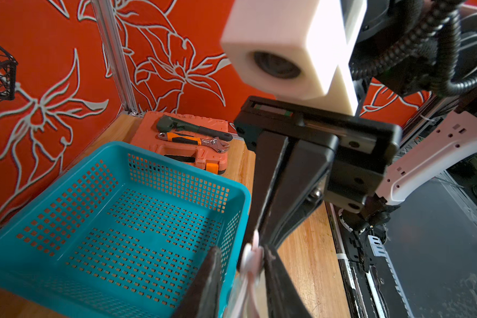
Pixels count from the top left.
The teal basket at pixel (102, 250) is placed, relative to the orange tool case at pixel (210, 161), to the left in this shot.
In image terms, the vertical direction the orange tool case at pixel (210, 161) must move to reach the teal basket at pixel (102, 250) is down.
